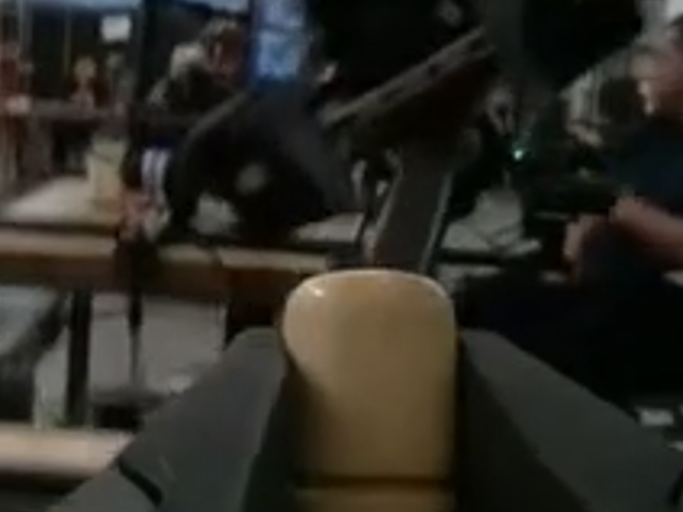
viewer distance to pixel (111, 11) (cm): 506.1
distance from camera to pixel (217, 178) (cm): 43.3
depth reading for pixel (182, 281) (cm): 157.3
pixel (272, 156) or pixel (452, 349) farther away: pixel (272, 156)
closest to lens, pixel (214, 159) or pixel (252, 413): pixel (252, 413)
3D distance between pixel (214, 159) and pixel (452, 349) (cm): 33.6
